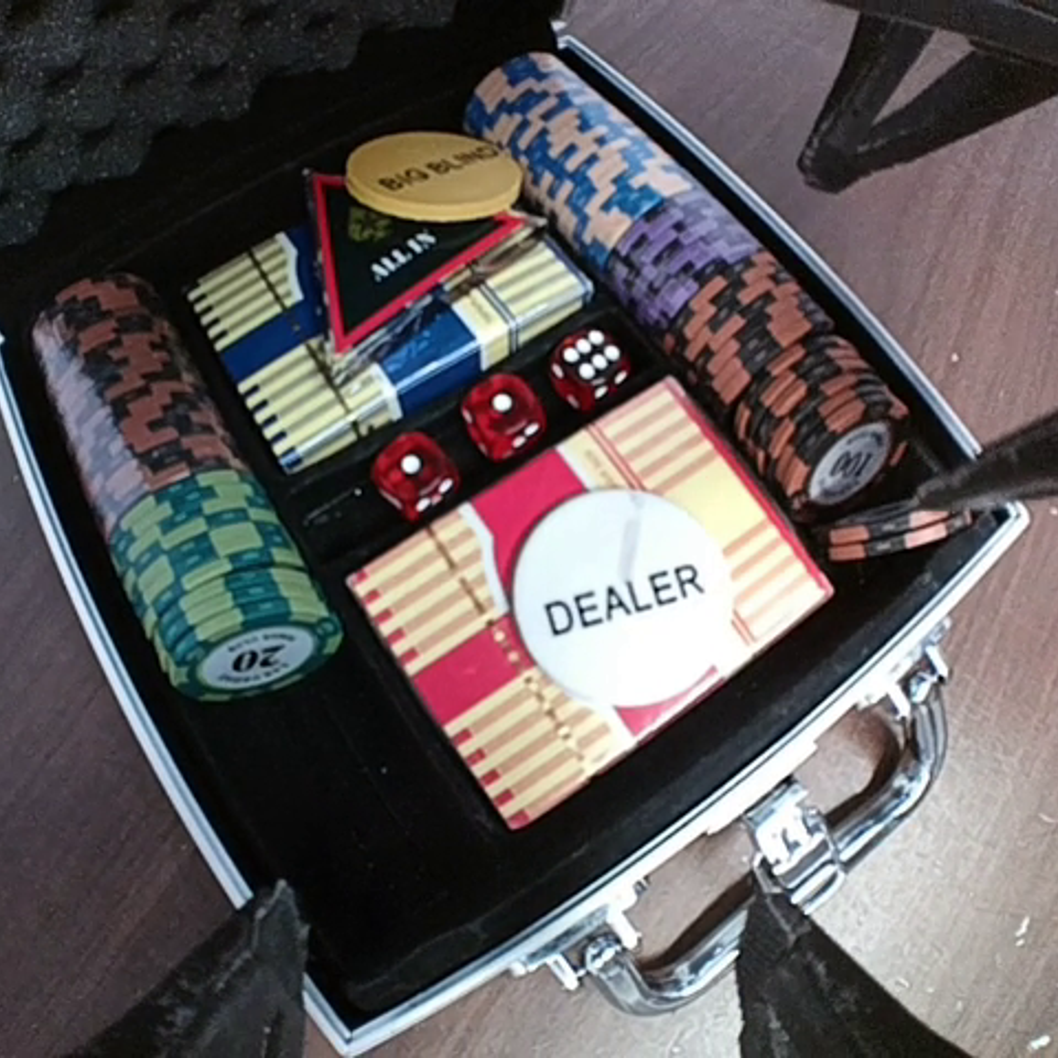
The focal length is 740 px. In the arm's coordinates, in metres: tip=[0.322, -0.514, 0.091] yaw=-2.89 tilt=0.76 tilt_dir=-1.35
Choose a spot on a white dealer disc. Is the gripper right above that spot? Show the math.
White dealer disc: at (622, 596)
Where the gripper would land: (515, 901)
Gap right in the image ~ 0.022 m
Gap up in the image ~ 0.061 m
Image right, in the arm's axes = (cos(yaw), sin(yaw)) = (cos(-2.89), sin(-2.89)) = (-0.969, -0.249)
Image up, in the arm's axes = (-sin(yaw), cos(yaw)) = (0.249, -0.969)
Move = gap right * image right + gap up * image up = 0.022 * (-0.969, -0.249) + 0.061 * (0.249, -0.969) = (-0.006, -0.065) m
Goal = tip + move = (0.322, -0.514) + (-0.006, -0.065) = (0.316, -0.579) m
Distance to move = sqrt((-0.006)**2 + (-0.065)**2) = 0.065 m
Lined up (within 0.02 m)? 0.065 >= 0.02, so no
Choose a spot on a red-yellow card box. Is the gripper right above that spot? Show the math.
Red-yellow card box: at (450, 651)
Where the gripper would land: (515, 901)
Gap right in the image ~ -0.014 m
Gap up in the image ~ 0.051 m
Image right, in the arm's axes = (cos(yaw), sin(yaw)) = (cos(-2.89), sin(-2.89)) = (-0.969, -0.249)
Image up, in the arm's axes = (-sin(yaw), cos(yaw)) = (0.249, -0.969)
Move = gap right * image right + gap up * image up = -0.014 * (-0.969, -0.249) + 0.051 * (0.249, -0.969) = (0.026, -0.046) m
Goal = tip + move = (0.322, -0.514) + (0.026, -0.046) = (0.348, -0.560) m
Distance to move = sqrt(0.026**2 + (-0.046)**2) = 0.053 m
Lined up (within 0.02 m)? 0.053 >= 0.02, so no
